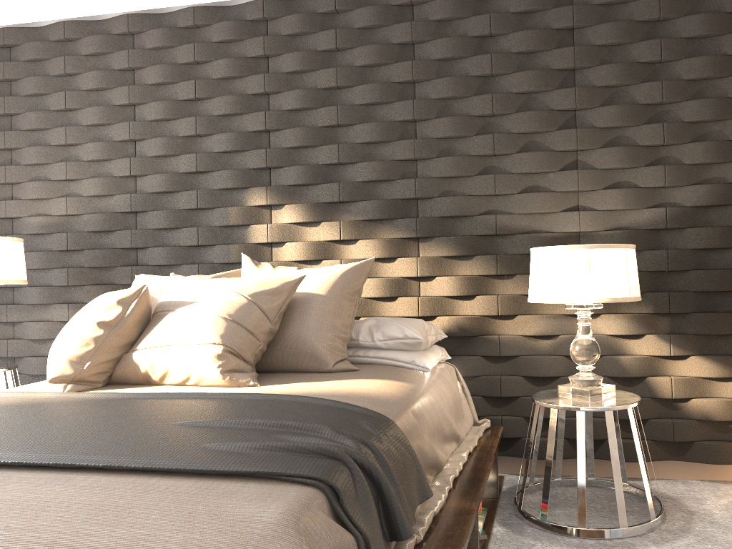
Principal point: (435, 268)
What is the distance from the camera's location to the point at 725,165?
9.61ft

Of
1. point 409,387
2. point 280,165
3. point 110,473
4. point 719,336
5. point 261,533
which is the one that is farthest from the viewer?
point 280,165

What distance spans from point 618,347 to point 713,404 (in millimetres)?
486

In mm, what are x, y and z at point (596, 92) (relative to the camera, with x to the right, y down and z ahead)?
(778, -846, 3029)

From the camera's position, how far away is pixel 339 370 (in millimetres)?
2494

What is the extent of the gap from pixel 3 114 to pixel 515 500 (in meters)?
3.52

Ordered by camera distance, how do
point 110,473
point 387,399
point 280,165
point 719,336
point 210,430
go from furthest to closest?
point 280,165
point 719,336
point 387,399
point 210,430
point 110,473

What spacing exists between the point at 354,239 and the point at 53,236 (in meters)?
1.77

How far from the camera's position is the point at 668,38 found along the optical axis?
2.96 meters

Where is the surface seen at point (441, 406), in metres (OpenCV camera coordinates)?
(0.02, 0.53, 2.41)

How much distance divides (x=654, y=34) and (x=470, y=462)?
216 centimetres

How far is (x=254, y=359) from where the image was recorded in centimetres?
235

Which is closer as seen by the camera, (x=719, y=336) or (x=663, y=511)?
(x=663, y=511)

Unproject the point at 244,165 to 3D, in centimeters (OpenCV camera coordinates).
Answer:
(-102, -55, 337)

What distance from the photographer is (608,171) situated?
3.03 metres

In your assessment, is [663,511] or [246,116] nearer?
[663,511]

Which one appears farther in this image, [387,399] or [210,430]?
[387,399]

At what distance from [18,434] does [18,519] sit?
1.41 feet

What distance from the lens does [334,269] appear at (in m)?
2.69

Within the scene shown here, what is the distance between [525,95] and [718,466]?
2007 millimetres

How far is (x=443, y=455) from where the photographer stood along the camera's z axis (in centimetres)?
229

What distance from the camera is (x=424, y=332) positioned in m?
2.84

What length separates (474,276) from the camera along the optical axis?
3.12 metres
